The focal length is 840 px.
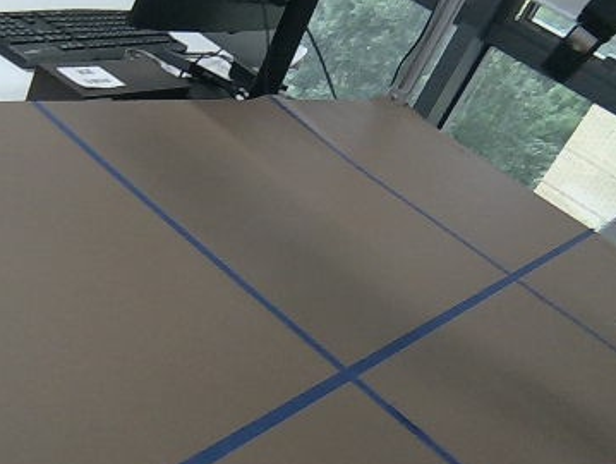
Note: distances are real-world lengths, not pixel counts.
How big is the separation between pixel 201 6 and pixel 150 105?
0.909 feet

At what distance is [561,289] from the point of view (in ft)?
3.051

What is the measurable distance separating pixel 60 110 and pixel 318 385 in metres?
0.385

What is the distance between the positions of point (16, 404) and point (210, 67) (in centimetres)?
91.0

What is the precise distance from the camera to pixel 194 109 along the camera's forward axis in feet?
3.054

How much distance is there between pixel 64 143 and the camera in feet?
2.407

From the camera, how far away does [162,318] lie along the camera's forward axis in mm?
579

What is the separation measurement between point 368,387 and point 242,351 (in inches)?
3.92

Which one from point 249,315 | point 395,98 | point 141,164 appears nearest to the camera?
point 249,315

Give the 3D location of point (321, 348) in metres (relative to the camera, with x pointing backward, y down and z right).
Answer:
(-0.633, 0.088, 0.010)

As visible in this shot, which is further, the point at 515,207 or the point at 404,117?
the point at 404,117

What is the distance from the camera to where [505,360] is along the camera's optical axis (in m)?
0.737

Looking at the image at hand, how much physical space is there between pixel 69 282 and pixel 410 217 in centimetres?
45.3

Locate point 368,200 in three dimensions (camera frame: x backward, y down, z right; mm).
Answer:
(-917, -35, 66)

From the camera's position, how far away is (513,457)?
0.613 meters

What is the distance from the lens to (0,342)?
492 millimetres

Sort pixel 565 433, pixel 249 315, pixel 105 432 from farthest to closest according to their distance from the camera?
pixel 565 433 > pixel 249 315 > pixel 105 432

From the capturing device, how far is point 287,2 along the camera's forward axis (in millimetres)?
1268

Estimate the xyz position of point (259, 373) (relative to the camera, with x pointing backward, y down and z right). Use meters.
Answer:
(-0.572, 0.098, -0.033)

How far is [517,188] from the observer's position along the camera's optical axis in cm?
116.7

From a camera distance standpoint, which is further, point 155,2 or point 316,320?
point 155,2

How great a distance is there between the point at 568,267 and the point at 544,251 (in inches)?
1.31

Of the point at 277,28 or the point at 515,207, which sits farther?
the point at 277,28
